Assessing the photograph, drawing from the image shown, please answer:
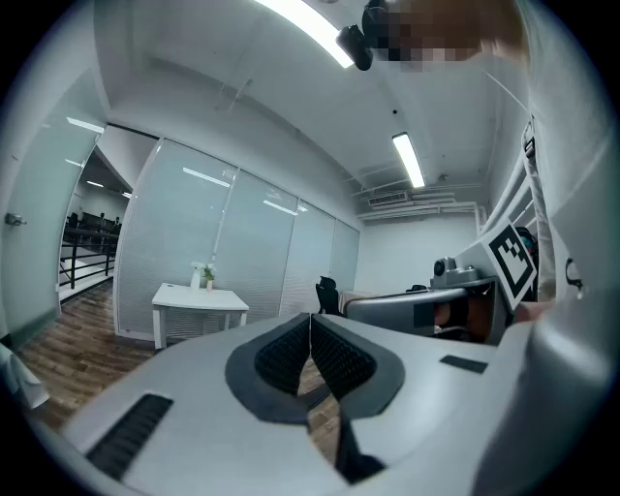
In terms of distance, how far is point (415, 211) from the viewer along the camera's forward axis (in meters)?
2.809

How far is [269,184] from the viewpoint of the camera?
2061 millimetres

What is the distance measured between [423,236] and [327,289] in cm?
264.1

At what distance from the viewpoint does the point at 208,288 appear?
1381mm

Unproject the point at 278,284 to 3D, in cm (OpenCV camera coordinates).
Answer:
(-50.6, 59.2, 220.5)

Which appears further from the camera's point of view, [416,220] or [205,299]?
[416,220]

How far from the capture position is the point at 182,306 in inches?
34.99

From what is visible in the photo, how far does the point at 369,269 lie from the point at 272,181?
3.011 metres

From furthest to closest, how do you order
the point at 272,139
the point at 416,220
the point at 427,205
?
1. the point at 416,220
2. the point at 427,205
3. the point at 272,139

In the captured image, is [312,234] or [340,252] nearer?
[312,234]

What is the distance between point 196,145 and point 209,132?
0.929ft

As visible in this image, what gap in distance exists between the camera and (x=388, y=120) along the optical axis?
159.0 centimetres

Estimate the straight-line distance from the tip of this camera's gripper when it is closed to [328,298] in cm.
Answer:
217.0

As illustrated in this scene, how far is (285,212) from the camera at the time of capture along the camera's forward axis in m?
2.267

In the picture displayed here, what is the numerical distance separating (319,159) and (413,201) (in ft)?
7.126

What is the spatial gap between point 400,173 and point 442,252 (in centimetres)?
193.2

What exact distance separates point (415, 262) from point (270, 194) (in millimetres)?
3293

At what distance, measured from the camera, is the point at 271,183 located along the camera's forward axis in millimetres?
2054

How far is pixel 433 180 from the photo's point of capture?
7.973 feet

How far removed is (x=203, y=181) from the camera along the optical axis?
1.460 m

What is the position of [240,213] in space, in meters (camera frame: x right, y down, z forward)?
(-0.933, -0.437, 1.806)

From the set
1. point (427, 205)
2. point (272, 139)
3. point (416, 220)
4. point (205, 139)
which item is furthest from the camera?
point (416, 220)

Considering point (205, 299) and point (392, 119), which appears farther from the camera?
point (392, 119)

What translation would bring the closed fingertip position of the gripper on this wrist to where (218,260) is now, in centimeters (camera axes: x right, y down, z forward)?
(-115.3, 11.6, 151.9)

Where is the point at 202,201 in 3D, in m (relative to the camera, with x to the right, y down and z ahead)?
(-1.294, -0.534, 1.479)

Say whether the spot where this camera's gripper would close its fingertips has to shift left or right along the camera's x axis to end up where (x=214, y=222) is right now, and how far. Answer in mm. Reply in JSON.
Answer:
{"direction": "left", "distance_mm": 1190}

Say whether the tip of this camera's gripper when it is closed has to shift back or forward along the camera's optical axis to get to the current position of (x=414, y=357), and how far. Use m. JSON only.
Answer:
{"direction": "back", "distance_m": 0.065}
